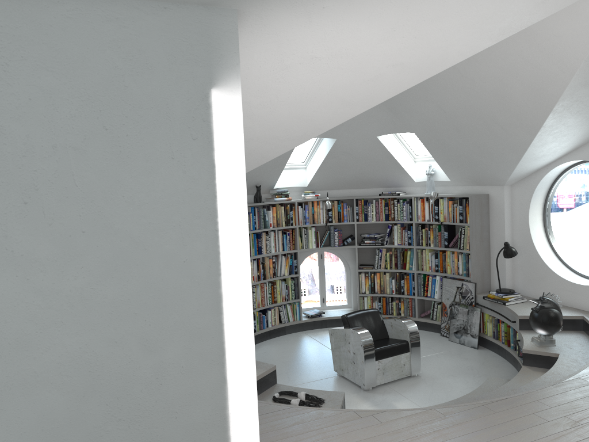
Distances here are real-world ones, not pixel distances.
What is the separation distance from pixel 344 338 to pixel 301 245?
2259 millimetres

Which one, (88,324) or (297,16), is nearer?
(88,324)

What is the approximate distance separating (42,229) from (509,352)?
5.78m

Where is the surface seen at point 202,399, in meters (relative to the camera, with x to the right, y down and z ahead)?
(-0.47, 0.99, 2.61)

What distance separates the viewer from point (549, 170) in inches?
249

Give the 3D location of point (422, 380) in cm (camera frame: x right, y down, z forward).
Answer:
(148, 203, 591)

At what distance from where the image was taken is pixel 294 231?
26.0 feet

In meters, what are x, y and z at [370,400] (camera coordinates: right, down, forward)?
(0.81, 2.08, 5.45)

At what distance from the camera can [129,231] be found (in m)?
2.44

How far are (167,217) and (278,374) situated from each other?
169 inches

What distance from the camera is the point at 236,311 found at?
8.75ft

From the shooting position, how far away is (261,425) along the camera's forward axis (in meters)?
3.61

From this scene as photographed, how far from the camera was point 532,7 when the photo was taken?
3.12 meters

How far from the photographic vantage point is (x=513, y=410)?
3.64m

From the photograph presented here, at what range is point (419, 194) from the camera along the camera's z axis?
26.1ft

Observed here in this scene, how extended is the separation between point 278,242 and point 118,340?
540 cm

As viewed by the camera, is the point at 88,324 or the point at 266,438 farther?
the point at 266,438

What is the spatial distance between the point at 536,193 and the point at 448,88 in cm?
230

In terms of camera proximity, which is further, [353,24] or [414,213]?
[414,213]

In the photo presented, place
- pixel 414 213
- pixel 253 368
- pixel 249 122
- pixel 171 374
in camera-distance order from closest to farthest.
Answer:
1. pixel 171 374
2. pixel 253 368
3. pixel 249 122
4. pixel 414 213

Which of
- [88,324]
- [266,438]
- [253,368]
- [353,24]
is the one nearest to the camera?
[88,324]

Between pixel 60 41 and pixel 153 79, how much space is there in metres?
0.43

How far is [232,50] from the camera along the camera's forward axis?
261 centimetres
